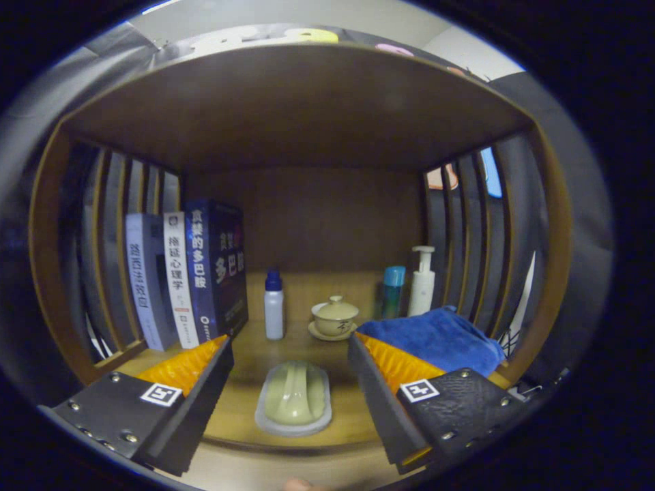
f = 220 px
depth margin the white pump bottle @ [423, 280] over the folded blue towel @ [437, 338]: 0.131m
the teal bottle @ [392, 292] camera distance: 0.380m
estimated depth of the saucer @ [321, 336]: 0.347m
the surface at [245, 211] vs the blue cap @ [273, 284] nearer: The blue cap @ [273, 284]
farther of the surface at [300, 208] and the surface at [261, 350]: The surface at [300, 208]
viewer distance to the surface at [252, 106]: 0.194m
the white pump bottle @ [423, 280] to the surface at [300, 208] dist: 0.289m
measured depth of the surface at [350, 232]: 0.459m
